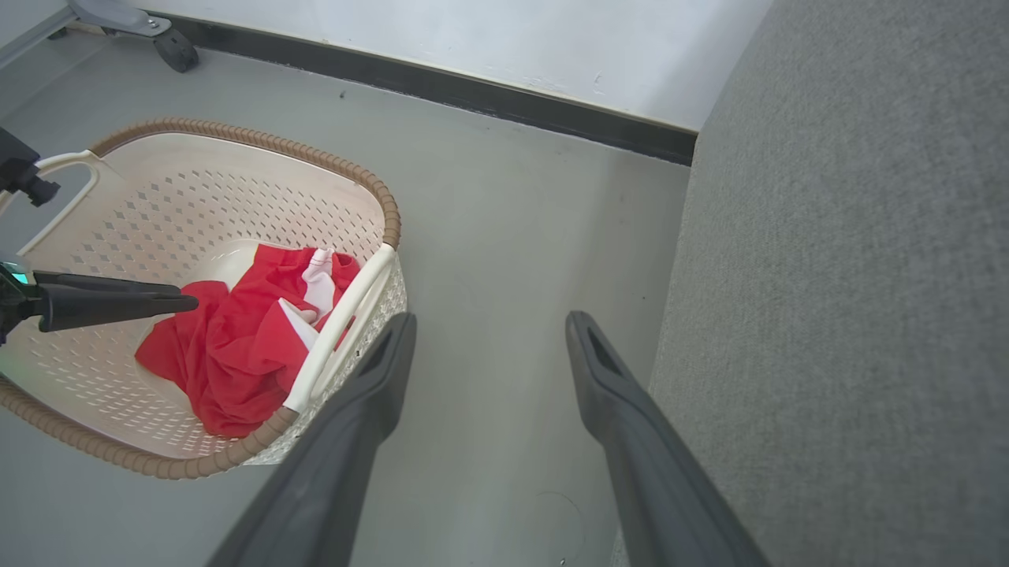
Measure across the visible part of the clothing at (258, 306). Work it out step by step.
Real size ≈ 17.3 cm
Endpoints: (190, 403), (298, 250)
Size in pixels = sqrt((298 - 190)^2 + (403 - 250)^2) = 187 px
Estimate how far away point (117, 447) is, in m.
0.199
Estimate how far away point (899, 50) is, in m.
0.116
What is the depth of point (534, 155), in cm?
49.3
